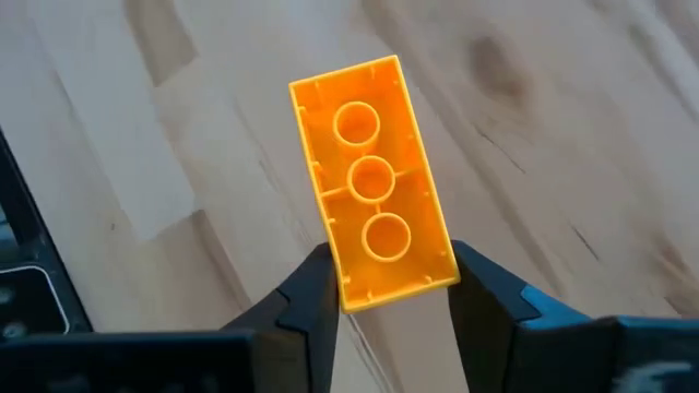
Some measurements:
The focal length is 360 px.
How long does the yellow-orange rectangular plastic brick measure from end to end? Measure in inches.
2.4
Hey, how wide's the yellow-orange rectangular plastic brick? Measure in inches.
1.2
